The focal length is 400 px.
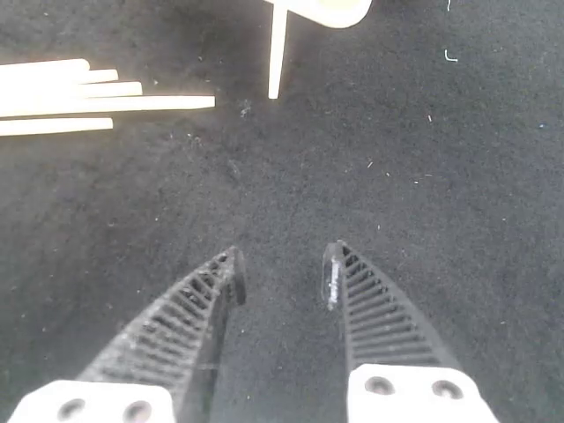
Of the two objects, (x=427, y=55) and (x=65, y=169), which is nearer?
(x=65, y=169)

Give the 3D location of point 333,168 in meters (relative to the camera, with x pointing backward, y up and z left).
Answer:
(-0.106, 0.010, -0.015)

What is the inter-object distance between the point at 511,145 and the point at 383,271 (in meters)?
0.06

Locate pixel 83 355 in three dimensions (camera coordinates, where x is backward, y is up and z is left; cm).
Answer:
(-8.5, -3.2, 4.1)

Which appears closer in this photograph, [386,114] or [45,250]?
[45,250]

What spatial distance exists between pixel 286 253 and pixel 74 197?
5.2 cm

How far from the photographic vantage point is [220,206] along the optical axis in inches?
3.87

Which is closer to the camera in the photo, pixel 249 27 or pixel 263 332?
pixel 263 332

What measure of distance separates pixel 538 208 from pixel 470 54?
5.0 centimetres

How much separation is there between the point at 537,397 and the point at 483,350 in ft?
0.06

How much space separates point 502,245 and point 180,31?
105 millimetres

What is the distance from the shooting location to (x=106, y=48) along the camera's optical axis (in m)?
0.11

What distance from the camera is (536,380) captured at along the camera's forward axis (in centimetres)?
9.8

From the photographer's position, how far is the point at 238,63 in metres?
0.11

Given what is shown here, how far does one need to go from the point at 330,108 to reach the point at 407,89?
0.081ft

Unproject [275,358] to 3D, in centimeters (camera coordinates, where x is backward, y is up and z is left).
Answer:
(-9.0, -3.4, 0.0)

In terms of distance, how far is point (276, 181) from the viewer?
0.10 metres

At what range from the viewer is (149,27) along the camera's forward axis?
109 mm

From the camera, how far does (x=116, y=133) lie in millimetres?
100

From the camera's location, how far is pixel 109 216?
0.308 ft

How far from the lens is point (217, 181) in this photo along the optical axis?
0.10m
